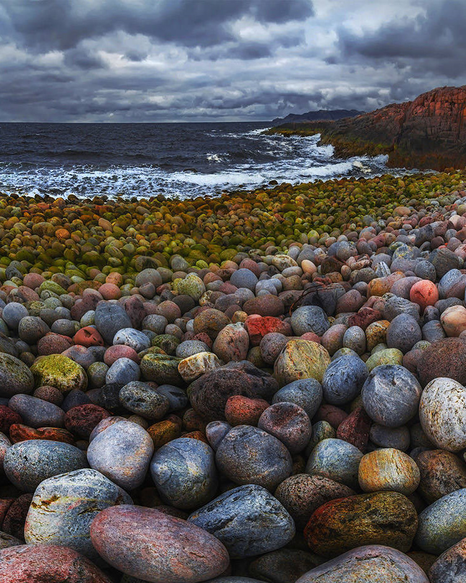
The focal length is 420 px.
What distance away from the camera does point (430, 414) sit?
2.17m

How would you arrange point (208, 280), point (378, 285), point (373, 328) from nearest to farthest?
point (373, 328) < point (378, 285) < point (208, 280)

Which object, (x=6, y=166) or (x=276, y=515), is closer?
(x=276, y=515)

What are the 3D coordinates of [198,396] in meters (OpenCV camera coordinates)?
(-0.21, 0.66, 2.66)

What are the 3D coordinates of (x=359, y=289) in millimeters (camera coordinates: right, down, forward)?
(1257, -18, 4188)

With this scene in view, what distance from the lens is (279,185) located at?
41.3 ft

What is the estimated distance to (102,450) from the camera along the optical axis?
2127 mm

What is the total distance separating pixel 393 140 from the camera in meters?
20.2

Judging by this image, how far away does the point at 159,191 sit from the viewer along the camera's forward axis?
39.5ft

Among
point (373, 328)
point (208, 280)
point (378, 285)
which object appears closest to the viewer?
point (373, 328)

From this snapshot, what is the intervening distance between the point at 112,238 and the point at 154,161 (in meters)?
14.1

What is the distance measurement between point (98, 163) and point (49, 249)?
1406cm

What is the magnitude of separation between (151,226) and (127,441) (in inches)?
203

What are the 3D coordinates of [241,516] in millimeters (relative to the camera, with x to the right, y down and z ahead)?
(34, 963, 1812)

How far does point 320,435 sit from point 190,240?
14.1 feet

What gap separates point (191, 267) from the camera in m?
5.22

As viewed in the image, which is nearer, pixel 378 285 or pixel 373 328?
pixel 373 328

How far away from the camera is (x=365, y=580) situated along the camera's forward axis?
1.47 meters

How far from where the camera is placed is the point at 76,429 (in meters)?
2.53

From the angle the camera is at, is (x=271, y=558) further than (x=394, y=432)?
No

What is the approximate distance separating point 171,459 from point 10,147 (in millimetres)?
28082

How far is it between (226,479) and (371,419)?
882 mm

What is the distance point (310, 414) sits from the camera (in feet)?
8.46
